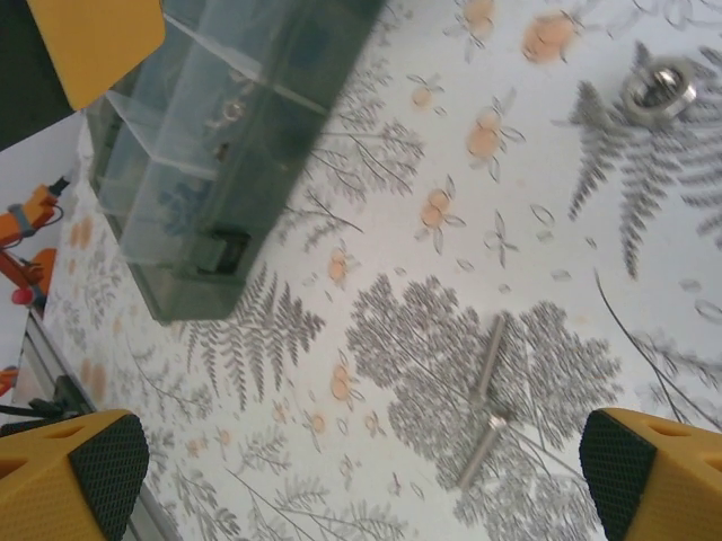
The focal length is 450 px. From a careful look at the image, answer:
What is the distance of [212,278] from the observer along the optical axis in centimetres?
25.7

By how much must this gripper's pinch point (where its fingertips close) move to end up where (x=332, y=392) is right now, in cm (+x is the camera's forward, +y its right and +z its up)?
(13.1, -1.6, -2.8)

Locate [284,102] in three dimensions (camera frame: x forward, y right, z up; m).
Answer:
(0.219, -0.038, 0.083)

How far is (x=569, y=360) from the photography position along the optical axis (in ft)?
0.50

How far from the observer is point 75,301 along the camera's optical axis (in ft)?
1.68

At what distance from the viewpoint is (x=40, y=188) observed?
620mm

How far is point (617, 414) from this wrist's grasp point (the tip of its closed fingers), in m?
0.05

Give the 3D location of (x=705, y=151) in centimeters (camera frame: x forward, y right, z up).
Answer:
(13.3, 10.3, 3.6)

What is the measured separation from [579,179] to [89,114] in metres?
0.54

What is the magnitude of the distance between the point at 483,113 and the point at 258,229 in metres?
0.14

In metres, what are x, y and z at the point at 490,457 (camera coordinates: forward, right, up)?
(0.167, 0.048, -0.071)

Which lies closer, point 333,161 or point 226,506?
point 333,161

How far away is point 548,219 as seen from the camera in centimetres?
16.2

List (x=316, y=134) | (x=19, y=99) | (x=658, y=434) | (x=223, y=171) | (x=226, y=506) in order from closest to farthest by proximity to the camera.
(x=658, y=434)
(x=19, y=99)
(x=223, y=171)
(x=316, y=134)
(x=226, y=506)

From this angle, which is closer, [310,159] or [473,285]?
[473,285]

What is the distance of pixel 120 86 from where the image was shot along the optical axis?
341mm

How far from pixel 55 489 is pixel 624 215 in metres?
0.16

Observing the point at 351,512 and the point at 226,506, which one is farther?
the point at 226,506

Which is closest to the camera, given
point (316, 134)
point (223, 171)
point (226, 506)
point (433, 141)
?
point (433, 141)

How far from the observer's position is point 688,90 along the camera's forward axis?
0.441 ft

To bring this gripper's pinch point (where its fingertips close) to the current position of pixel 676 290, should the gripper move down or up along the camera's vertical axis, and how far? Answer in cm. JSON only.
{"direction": "up", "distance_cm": 2.8}

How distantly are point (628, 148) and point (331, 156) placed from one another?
145mm

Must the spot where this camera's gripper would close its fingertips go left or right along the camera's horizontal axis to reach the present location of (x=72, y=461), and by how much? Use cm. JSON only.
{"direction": "left", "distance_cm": 4.8}

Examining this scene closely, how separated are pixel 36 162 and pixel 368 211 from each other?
609 millimetres

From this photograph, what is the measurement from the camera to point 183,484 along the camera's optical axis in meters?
0.31

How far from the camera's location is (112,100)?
320 millimetres

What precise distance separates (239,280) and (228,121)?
9.9 cm
